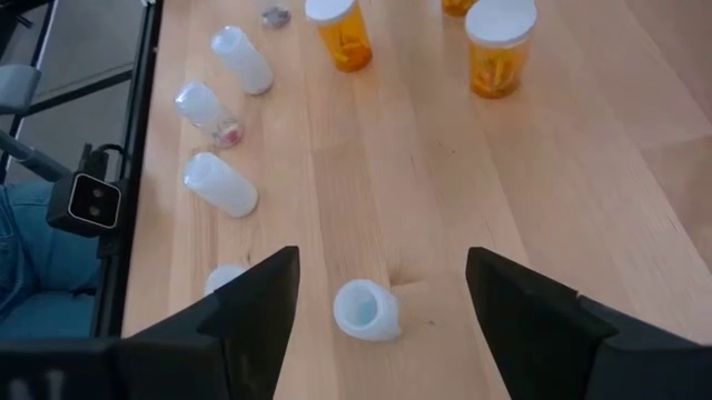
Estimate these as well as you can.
### If the end effector should aim straight at the pale vial located at (365, 309), what in-plane move is needed, in millimetres? Leave out the unit. Count right and up as positive.
(-5, -72)

### Estimate depth: the pale vial located at (365, 309). [millimetres] Leave out the unit.
201

